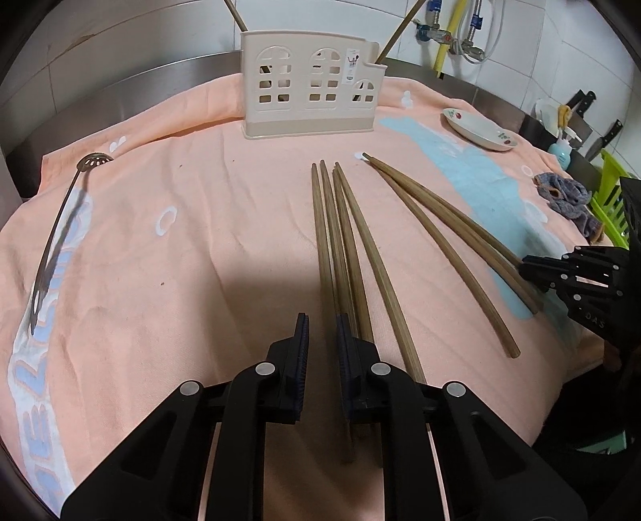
**Question:** Which one's further back, the point at [313, 96] or the point at [232, 275]?
**Answer:** the point at [313, 96]

**Question:** Guess how far the point at [418, 74] is from the lens. Roughly is fine.
**Answer:** 398 millimeters

**Question:** Estimate how far from the lens the point at [130, 356] is. Roughly is fine.
**Answer:** 101 millimeters

**Question:** How far is the point at [263, 397] from me, looking through this camera? Roughly is fine.
**Answer:** 64 millimeters

**Question:** What is the Euclidean distance between the point at [418, 74] and the point at [462, 284]? Roughly is fine.
**Answer:** 496 millimeters

**Question:** Calculate the distance from the point at [130, 356] to the point at [263, 397]. Roughly is fine.
**Answer:** 101 millimeters

**Question:** need distance the point at [430, 211] to the point at [232, 275]
Roughly is fine.
**Answer:** 180 millimeters

